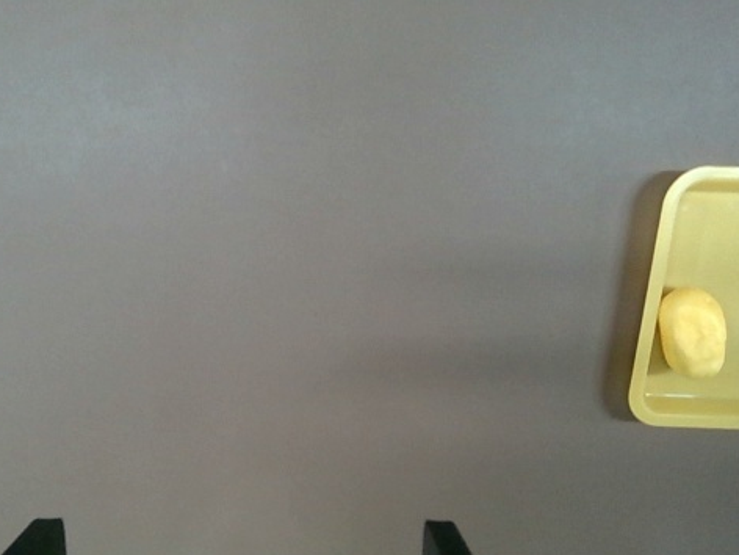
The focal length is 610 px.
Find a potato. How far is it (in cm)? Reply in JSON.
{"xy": [691, 315], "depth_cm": 60.4}
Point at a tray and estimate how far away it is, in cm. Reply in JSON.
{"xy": [719, 229], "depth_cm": 59.7}
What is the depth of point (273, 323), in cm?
64.7
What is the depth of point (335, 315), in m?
0.641
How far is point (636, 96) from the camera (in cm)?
57.1
